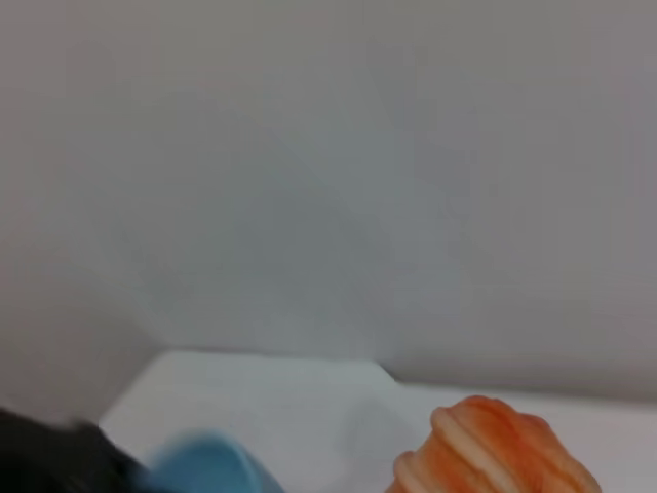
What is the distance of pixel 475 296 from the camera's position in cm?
46.1

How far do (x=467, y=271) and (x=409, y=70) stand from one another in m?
0.16

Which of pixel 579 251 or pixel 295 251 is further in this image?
pixel 295 251

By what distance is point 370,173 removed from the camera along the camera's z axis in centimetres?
43.4

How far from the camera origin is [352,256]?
508 mm

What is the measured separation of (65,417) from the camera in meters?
1.05

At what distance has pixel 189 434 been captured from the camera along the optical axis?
691mm

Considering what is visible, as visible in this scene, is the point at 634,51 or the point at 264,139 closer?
the point at 634,51

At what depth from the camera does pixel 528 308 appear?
1.451ft

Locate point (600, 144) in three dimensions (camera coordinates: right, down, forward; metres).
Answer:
(0.139, -0.055, 0.330)

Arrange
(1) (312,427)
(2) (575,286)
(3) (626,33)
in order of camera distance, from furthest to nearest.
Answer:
1. (1) (312,427)
2. (2) (575,286)
3. (3) (626,33)

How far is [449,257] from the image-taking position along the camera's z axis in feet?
1.47

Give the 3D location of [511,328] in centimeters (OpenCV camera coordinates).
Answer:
(13.1, 6.0, 46.5)

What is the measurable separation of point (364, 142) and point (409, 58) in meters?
0.07

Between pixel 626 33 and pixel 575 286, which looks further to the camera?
pixel 575 286

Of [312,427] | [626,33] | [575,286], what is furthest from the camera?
[312,427]

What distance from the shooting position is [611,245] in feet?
1.21

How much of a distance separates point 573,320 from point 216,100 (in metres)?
0.30

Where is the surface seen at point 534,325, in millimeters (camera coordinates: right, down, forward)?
(143, 55, 449)

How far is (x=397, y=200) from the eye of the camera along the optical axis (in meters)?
0.44

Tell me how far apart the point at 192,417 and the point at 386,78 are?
493 millimetres

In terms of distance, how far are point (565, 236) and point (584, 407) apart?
16.1cm

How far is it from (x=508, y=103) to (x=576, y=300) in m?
0.15
